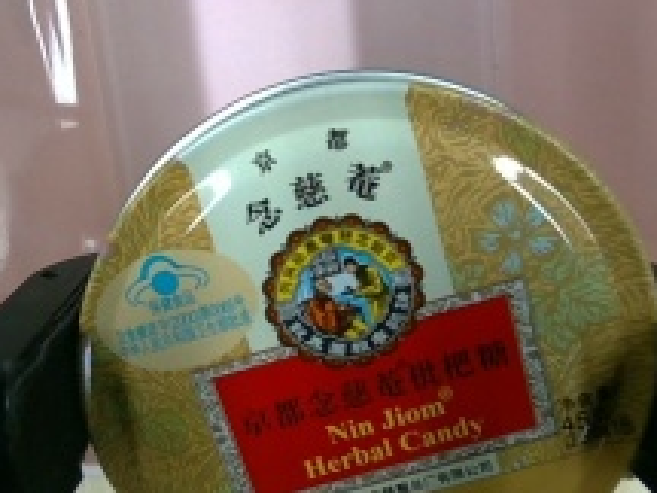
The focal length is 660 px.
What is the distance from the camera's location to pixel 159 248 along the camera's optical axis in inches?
2.52

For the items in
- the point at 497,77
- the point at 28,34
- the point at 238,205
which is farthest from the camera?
the point at 497,77

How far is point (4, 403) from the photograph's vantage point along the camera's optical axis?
0.194 feet

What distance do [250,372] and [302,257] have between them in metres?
0.013

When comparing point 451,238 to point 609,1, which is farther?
point 609,1

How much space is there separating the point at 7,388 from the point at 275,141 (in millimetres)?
34

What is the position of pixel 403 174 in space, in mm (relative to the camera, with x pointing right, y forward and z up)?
(7, 63, 7)

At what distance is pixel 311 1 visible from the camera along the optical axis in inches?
9.17

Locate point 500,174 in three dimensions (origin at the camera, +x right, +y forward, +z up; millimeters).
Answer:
(16, 64, 7)

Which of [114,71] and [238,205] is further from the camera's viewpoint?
[114,71]

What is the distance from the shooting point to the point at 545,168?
65mm

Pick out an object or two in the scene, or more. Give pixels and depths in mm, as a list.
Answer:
- round gold candy tin [369,342]: 66 mm

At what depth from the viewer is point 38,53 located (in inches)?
8.85

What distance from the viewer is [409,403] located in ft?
0.222

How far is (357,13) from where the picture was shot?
0.772 ft

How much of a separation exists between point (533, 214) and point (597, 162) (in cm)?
11.6

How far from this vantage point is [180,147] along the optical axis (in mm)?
64
